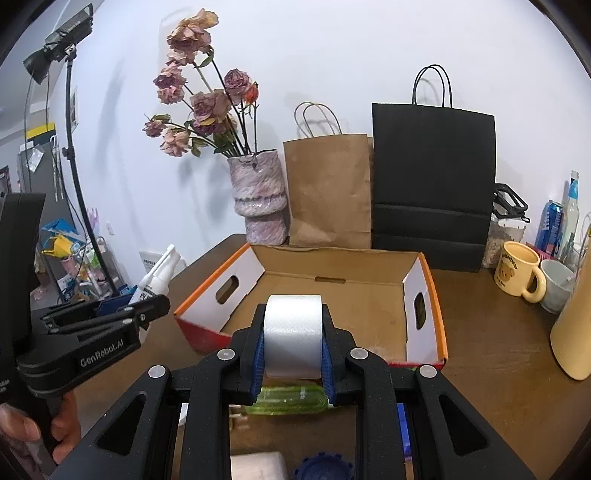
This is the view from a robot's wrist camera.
- measured depth of the spot at column 449, row 311 (centimetres): 30.3
- true distance the spot at column 481, row 279 to the spot at column 443, row 281 (centimetres): 9.6
- the spot at column 150, row 206 depth estimate (centimetres): 88.2
- front-most of the spot at column 443, row 281, the spot at column 324, row 153: spot at column 443, row 281
- closest to lens, the spot at column 417, row 297 or the spot at column 481, row 279: spot at column 417, row 297
